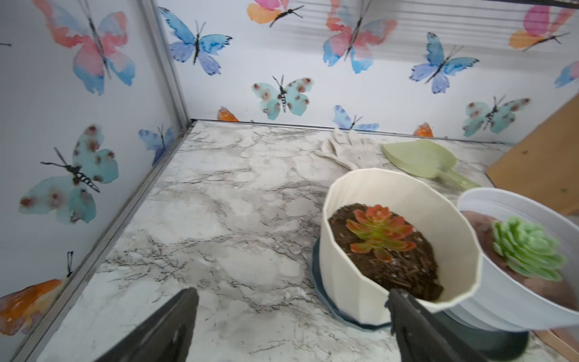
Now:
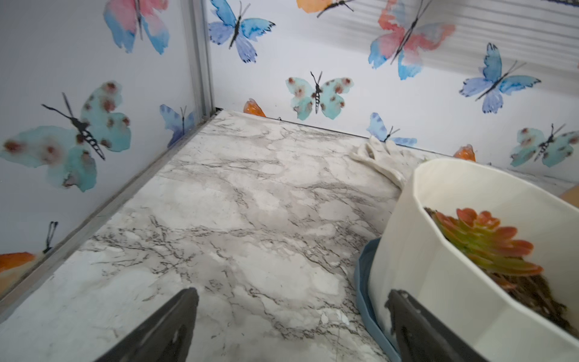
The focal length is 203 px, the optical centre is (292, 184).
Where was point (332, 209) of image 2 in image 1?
[297, 206]
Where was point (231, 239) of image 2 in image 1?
[214, 246]
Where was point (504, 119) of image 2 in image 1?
[452, 97]
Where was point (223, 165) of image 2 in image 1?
[202, 180]
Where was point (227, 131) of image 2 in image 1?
[203, 145]
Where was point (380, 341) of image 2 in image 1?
[326, 305]
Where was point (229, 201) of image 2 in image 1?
[210, 213]
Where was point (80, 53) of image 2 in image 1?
[61, 110]
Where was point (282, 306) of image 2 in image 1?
[256, 290]
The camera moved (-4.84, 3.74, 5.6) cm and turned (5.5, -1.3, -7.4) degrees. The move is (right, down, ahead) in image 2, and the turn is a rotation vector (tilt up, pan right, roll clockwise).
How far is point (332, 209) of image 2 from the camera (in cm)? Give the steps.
In image 1: (297, 206)
Lens distortion: small
Corrected for the turn = (297, 206) rotated by (-5.5, 1.3, 7.4) degrees = (298, 227)
Shift in x = 298 − 332 = -34 px
Pixels from centre = 298 − 292 = 6 px
Depth = (focal length × move right − pixels from centre × move ahead) / shift = (203 × (-4.84) − 6 × 5.6) / (-34) = (-982.52 − 33.6) / (-34) = -1016.12 / (-34) = 29.9 cm
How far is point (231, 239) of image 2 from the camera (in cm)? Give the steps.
In image 1: (214, 246)
Lens distortion: small
Corrected for the turn = (214, 246) rotated by (-5.5, 1.3, 7.4) degrees = (208, 257)
Shift in x = 208 − 231 = -23 px
Pixels from centre = 208 − 292 = -84 px
Depth = (focal length × move right − pixels from centre × move ahead) / shift = (203 × (-4.84) − (-84) × 5.6) / (-23) = (-982.52 − (-470.4)) / (-23) = -512.12 / (-23) = 22.3 cm
